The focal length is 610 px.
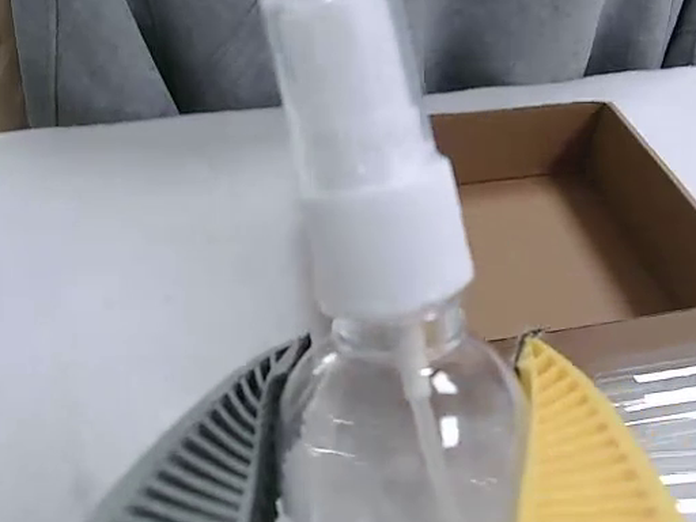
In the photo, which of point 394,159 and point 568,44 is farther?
point 568,44

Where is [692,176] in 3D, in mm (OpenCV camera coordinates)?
(223, -55, 388)

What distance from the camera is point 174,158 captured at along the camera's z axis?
42.2cm

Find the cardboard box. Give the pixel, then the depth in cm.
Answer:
(581, 237), 34.9 cm

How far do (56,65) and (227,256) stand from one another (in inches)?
7.06

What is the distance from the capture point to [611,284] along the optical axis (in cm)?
32.3

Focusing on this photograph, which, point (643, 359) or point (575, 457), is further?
point (643, 359)

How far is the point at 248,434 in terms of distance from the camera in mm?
127

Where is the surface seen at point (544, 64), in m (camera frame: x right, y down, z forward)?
(0.145, -0.145, 0.448)

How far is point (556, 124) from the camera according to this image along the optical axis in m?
0.367

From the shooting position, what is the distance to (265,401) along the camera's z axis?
13.6 cm

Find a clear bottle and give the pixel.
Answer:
(397, 435)

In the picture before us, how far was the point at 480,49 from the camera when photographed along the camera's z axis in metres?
0.429

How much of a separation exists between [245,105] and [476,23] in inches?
6.68

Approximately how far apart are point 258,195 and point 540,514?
31.2 centimetres

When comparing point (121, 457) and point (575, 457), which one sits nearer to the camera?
point (575, 457)

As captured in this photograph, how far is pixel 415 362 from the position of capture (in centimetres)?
12.2

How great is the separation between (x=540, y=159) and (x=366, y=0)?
299mm

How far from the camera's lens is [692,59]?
46.8cm
